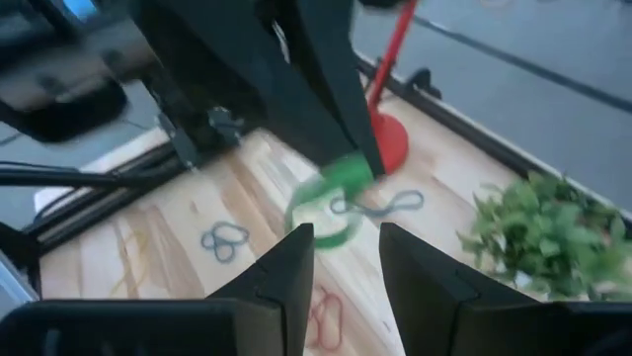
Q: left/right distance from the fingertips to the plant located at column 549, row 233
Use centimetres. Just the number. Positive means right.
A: 19.7
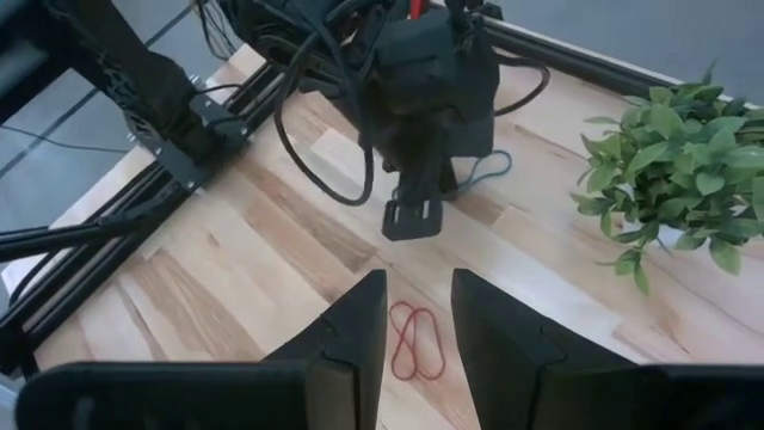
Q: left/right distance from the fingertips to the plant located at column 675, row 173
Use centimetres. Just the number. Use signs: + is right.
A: 18.4
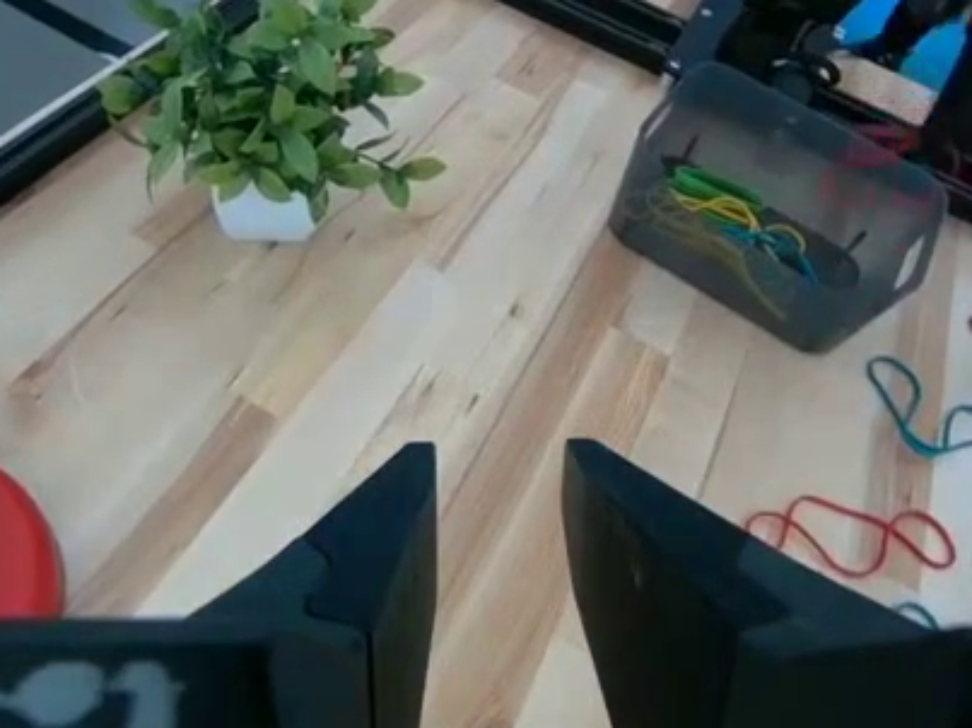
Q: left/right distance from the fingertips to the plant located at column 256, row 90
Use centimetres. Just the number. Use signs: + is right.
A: -9.9
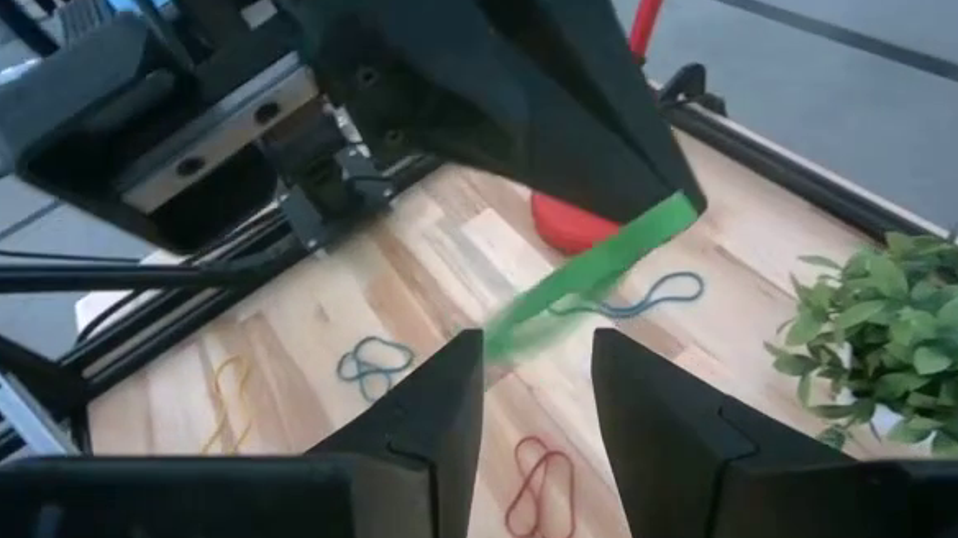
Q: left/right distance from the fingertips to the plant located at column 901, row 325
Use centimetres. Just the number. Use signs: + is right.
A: 20.5
